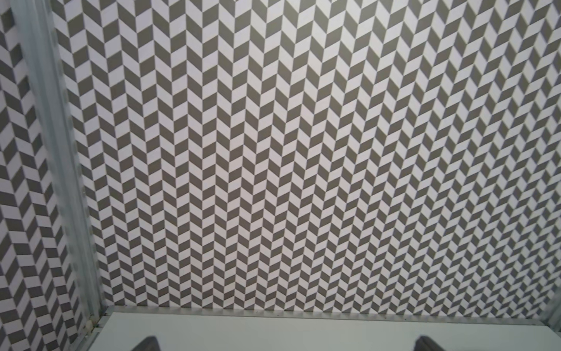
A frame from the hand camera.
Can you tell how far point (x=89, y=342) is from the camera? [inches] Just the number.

19

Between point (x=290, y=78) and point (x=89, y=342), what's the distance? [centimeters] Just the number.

60

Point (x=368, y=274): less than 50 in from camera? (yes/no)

Yes

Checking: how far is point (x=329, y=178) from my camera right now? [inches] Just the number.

21

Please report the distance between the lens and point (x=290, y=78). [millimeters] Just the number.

468

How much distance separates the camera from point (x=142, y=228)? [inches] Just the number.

21

